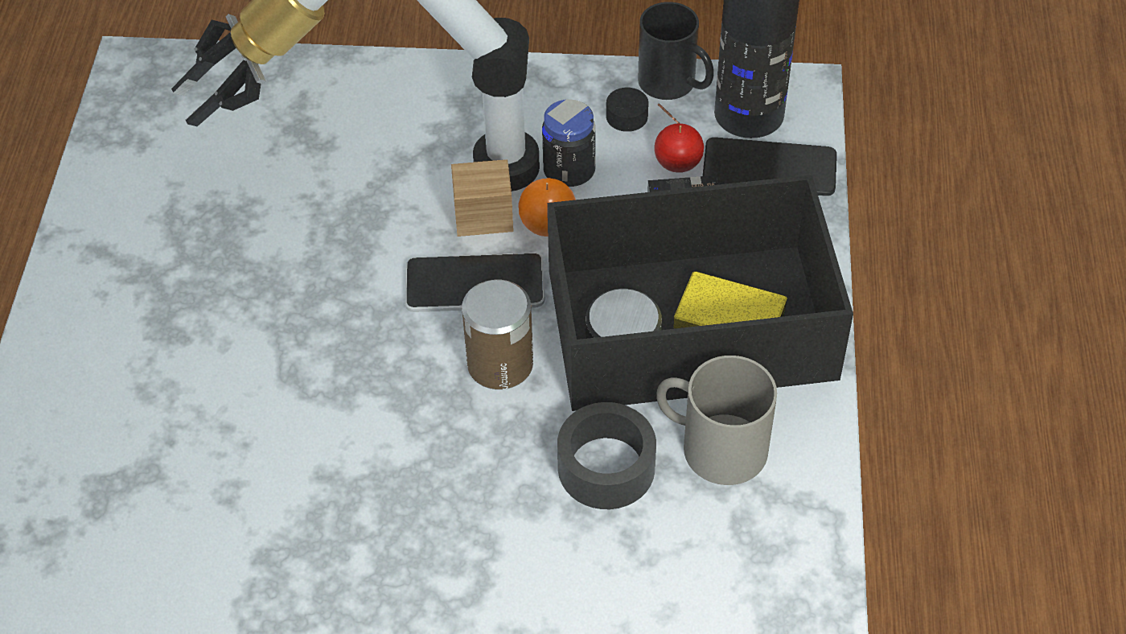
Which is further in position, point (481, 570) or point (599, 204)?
point (599, 204)

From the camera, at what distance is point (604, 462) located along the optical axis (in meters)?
1.835

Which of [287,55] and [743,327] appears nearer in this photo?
[743,327]

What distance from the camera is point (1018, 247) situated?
9.270ft

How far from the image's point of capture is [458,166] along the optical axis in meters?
2.008

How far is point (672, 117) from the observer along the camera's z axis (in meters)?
2.144

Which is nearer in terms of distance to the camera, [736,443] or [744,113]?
[736,443]

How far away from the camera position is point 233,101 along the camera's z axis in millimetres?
1978

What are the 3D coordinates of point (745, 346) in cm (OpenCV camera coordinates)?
(19.5, 3.1, 182.3)

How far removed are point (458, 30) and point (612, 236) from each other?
0.948ft

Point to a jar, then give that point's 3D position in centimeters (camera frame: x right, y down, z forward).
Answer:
(569, 142), at (0.7, -20.5, 201.5)

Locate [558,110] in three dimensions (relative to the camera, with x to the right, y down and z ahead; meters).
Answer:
(-0.005, -0.244, 2.025)

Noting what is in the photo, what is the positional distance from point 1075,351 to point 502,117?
45.65 inches

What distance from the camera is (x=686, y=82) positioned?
2154 mm

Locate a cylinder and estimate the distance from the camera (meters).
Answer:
[626, 109], 2.120 meters

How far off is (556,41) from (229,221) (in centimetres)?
121.9

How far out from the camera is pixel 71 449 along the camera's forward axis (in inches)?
72.92

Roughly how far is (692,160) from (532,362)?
34.2 cm

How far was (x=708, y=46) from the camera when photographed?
3.126 metres
